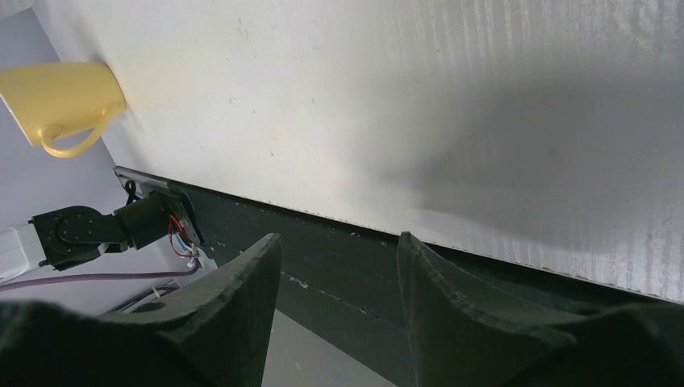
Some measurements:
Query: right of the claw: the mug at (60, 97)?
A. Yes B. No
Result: B
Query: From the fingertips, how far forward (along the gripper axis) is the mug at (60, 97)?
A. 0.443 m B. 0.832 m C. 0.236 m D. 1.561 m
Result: C
